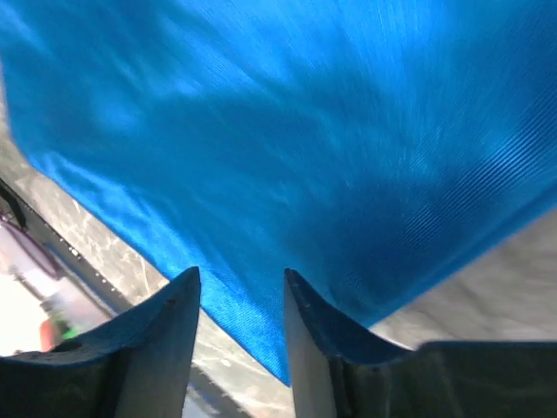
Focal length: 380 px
left or right of the jaws: the blue cloth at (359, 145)
Right
Find the depth of the blue cloth.
Roughly 10.6 cm
